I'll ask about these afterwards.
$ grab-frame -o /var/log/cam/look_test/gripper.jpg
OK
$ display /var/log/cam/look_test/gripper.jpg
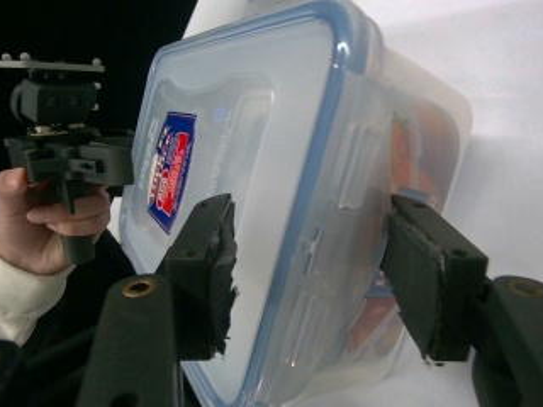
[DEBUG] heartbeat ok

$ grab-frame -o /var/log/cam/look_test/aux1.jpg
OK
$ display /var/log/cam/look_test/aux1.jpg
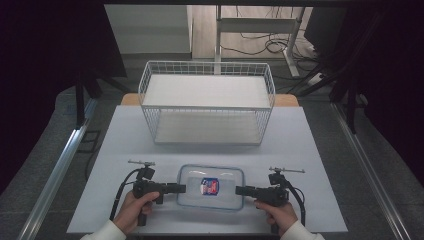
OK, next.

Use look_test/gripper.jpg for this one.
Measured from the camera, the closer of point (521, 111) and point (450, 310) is point (450, 310).
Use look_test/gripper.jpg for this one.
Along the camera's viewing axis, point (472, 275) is 6.7 centimeters out.
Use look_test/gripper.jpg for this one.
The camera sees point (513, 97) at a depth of 14.0 centimeters.
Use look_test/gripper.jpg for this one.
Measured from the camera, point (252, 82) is 12.1 centimeters away.
